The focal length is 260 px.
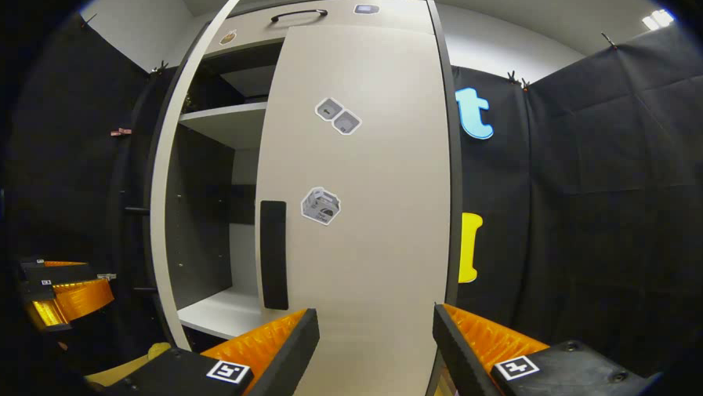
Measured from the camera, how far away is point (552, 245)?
2.452 feet

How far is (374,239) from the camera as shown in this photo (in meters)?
0.27

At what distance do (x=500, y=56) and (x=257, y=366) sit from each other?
1800 millimetres

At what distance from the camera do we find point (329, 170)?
278 millimetres

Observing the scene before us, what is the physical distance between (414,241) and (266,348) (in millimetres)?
216

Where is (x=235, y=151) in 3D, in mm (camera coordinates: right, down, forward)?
(-317, -141, 618)

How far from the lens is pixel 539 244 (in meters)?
0.81

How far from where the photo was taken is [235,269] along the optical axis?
23.59 inches

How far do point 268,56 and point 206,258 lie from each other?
1.698ft

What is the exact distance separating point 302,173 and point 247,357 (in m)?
0.22

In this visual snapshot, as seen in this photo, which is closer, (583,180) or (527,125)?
(583,180)

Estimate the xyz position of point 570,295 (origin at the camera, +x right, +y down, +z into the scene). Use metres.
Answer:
(0.818, 0.424, 0.596)

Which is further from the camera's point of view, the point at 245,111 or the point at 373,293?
the point at 245,111

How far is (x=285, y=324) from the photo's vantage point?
0.12 m

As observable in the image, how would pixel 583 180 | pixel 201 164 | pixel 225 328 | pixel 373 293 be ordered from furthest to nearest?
pixel 583 180 → pixel 201 164 → pixel 225 328 → pixel 373 293

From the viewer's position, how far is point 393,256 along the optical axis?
27.3 cm

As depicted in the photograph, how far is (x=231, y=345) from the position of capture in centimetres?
8.9

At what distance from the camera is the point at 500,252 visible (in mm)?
881

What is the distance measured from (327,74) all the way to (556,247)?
40.66 inches

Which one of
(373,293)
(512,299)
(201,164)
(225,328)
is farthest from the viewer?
(512,299)

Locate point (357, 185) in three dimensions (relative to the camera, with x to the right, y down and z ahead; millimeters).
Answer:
(7, -16, 277)

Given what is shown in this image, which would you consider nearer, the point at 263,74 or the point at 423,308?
the point at 423,308

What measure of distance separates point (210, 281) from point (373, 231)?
0.47 metres
